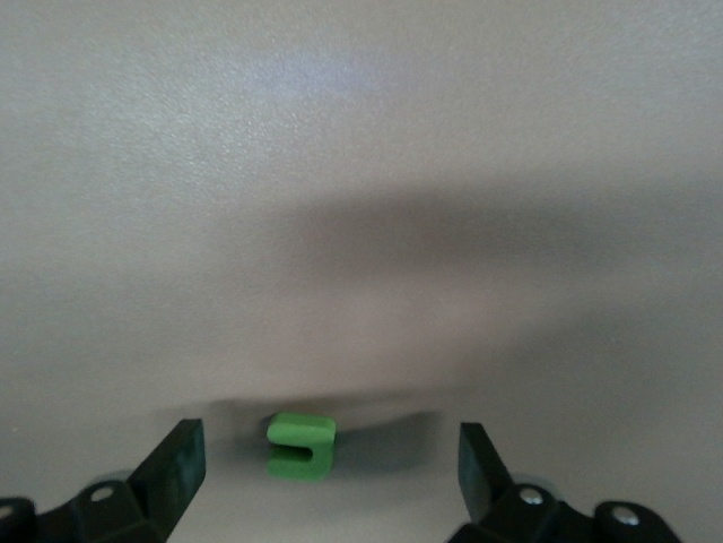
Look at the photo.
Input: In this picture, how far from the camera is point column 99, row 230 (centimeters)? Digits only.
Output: 15.0
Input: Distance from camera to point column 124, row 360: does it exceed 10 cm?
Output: yes
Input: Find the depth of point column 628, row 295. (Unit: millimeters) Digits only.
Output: 151
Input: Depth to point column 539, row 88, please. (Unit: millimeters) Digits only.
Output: 137
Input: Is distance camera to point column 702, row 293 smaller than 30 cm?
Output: yes
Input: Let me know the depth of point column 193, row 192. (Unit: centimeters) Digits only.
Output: 14.6
